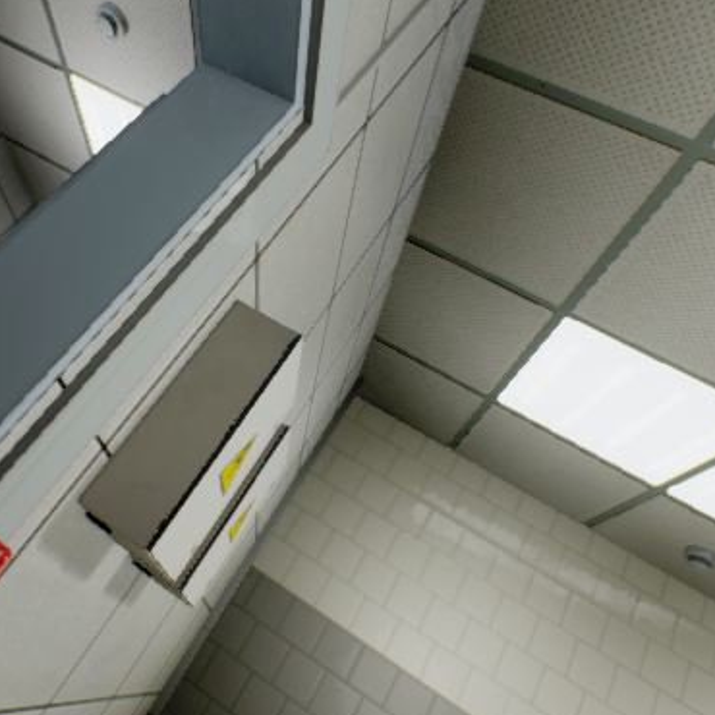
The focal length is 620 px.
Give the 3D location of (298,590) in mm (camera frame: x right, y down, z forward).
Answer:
(-406, 1494, 4054)

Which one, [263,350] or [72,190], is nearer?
[72,190]

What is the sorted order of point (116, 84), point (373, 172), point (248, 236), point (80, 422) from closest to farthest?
point (80, 422), point (248, 236), point (373, 172), point (116, 84)

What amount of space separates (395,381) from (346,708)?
2.00 metres

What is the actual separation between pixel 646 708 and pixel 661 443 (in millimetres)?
1805

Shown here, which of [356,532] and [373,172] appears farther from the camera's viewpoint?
[356,532]

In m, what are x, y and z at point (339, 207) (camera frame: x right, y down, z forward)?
(-0.06, -0.41, 1.66)

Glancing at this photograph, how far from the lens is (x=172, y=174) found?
0.95 meters

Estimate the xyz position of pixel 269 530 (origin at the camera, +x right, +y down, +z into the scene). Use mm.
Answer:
(-569, 1071, 3872)

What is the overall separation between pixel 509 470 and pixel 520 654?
112 centimetres

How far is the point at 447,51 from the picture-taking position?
1.89 meters

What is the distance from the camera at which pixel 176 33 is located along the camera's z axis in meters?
2.71

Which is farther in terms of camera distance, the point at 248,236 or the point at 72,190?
the point at 248,236

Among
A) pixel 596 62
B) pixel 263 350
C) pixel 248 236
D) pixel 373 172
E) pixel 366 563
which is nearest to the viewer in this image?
pixel 248 236

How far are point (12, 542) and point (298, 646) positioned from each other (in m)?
3.36

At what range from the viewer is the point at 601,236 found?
256 cm

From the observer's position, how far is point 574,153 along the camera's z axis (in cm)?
232

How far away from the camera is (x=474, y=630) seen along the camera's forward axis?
413 centimetres

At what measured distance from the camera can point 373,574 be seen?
4180 mm

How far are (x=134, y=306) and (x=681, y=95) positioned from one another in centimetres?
187

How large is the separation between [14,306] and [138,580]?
3.85 feet

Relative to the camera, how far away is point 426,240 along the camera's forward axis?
3.04 metres

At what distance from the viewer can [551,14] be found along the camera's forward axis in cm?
197
